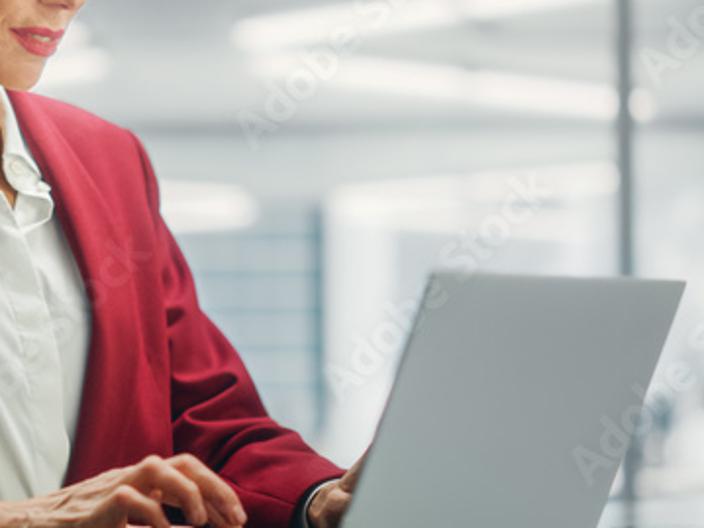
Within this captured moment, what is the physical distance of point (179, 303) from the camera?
1.67 m

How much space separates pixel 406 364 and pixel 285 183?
2515 mm

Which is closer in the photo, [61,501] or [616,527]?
[61,501]

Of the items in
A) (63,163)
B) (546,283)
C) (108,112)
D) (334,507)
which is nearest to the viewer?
(546,283)

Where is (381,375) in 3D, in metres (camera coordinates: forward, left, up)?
(3.43, -0.06, -0.25)

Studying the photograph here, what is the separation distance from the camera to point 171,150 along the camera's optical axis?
338cm

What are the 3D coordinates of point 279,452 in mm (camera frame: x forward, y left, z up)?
(1459, 70, -180)

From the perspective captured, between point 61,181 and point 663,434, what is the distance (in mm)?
2613

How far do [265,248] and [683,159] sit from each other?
103 cm

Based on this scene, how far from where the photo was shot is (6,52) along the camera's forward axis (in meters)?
1.47

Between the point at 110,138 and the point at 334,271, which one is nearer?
the point at 110,138

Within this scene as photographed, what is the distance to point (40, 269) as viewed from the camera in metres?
1.52

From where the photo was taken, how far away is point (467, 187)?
3.48 meters

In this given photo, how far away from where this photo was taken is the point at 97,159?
167 cm

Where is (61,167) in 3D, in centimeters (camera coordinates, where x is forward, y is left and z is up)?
(158, 30, 10)

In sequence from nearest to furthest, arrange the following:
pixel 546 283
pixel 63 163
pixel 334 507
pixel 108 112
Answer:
1. pixel 546 283
2. pixel 334 507
3. pixel 63 163
4. pixel 108 112

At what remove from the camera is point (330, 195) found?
3.46 m

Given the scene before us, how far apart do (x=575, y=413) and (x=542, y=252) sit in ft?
7.83

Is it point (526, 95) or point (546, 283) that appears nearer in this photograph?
point (546, 283)

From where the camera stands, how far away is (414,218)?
11.3 ft

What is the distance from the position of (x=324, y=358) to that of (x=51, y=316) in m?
1.93

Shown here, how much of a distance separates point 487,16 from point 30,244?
2217 millimetres

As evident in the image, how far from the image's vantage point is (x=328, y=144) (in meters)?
3.45
